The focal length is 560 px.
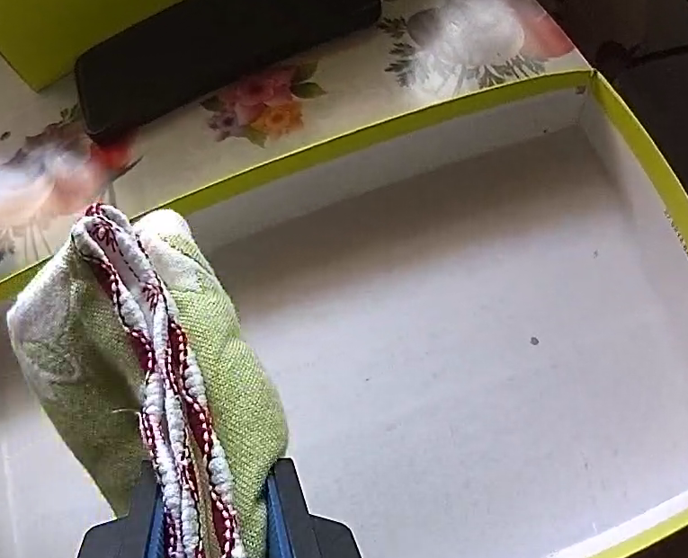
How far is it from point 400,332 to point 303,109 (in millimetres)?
115

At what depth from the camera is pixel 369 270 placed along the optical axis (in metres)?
0.20

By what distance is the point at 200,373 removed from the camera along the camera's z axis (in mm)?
110

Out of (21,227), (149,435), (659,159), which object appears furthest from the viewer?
(21,227)

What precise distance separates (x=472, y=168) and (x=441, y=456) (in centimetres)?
10.9

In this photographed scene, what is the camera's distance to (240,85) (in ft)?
0.84

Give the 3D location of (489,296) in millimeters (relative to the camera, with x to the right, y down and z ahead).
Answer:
(52, 5, 192)

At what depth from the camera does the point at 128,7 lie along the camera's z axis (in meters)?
0.27

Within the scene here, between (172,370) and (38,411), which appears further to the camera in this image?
(38,411)

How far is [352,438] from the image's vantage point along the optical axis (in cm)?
17.9

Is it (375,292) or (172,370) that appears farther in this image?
(375,292)

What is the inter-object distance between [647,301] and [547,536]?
89 mm

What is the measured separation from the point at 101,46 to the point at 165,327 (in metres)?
0.24

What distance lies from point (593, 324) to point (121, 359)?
0.15 metres

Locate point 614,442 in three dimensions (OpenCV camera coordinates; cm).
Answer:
(9.4, 5.1, 16.6)

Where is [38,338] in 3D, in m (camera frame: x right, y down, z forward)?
(-0.074, 0.014, 0.120)

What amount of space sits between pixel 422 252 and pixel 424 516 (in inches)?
3.61

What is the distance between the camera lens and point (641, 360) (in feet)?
0.57

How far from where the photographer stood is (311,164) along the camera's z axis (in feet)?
0.64

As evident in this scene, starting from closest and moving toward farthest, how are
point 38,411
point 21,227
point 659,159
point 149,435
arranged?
point 149,435 → point 659,159 → point 38,411 → point 21,227

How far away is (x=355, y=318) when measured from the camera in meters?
0.20

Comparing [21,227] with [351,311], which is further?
[21,227]

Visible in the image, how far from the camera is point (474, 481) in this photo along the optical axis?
0.551 ft
